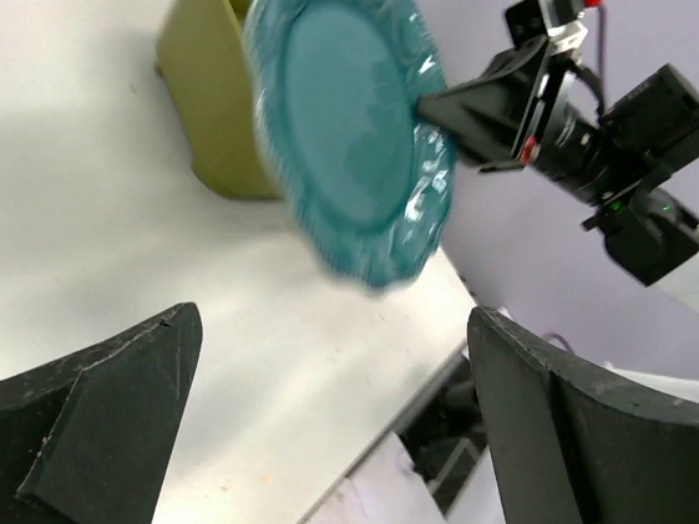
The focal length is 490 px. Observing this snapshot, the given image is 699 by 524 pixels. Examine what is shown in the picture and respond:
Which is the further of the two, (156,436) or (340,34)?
(340,34)

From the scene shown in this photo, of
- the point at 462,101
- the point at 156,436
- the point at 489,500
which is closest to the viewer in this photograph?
the point at 156,436

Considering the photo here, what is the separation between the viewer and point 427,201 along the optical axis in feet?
1.037

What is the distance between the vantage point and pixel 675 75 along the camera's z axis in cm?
35.0

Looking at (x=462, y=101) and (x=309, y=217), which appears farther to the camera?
(x=462, y=101)

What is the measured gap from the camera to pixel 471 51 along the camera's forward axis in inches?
30.01

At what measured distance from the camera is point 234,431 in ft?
1.463

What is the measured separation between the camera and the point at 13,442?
6.9 cm

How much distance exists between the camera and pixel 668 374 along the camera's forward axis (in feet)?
2.515

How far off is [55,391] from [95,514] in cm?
2.8

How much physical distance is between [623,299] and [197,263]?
2.118 ft

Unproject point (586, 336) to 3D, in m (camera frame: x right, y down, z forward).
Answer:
(0.397, 0.125, 0.816)

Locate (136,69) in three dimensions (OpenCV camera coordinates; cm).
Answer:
(-24.5, -22.2, 55.7)

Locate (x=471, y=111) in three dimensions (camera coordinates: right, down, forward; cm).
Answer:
(8.6, -10.7, 34.5)

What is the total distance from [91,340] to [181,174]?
211 mm

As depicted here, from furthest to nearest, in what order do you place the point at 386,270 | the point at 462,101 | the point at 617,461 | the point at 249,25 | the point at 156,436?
1. the point at 462,101
2. the point at 386,270
3. the point at 249,25
4. the point at 156,436
5. the point at 617,461

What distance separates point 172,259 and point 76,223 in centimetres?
9.0

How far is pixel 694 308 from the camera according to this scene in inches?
16.60

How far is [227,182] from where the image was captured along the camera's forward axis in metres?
0.534

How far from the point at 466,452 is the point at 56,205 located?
0.557 m

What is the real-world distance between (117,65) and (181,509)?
1.519 feet

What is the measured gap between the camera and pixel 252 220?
0.574 meters

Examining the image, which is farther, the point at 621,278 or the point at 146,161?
the point at 621,278
